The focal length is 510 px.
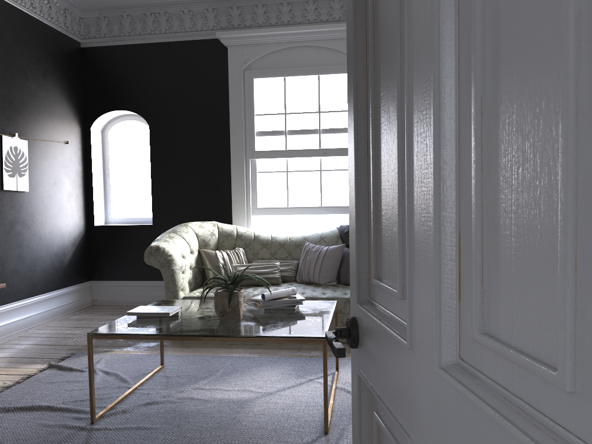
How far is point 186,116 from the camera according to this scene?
670 cm

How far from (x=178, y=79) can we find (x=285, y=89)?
1440 mm

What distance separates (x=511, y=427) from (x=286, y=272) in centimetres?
515

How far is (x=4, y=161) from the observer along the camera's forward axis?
17.6ft

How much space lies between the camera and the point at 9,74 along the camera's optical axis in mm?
5467

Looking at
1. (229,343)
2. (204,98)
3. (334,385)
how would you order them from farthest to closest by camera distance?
(204,98)
(229,343)
(334,385)

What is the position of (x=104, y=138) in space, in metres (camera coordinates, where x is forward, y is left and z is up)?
(7.19, 2.68, 1.31)

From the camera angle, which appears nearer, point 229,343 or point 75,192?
point 229,343

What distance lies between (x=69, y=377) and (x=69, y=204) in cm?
315

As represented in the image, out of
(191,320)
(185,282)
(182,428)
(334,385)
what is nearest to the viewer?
(182,428)

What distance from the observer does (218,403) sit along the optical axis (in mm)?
3406

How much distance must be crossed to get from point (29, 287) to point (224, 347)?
257cm

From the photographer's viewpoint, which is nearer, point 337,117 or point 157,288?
point 337,117

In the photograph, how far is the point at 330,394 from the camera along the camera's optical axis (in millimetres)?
3456

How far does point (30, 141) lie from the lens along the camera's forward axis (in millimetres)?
5794

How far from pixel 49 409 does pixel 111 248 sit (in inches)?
151

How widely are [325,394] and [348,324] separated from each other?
176 centimetres

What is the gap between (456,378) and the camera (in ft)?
2.32

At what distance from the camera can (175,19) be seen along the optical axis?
260 inches

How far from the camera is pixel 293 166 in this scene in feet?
21.3

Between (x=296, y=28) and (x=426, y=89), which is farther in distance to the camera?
(x=296, y=28)

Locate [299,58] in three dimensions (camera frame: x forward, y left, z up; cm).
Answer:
(636, -5, 216)

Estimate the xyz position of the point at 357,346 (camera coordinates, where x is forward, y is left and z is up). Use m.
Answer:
(1.27, -0.15, -0.28)
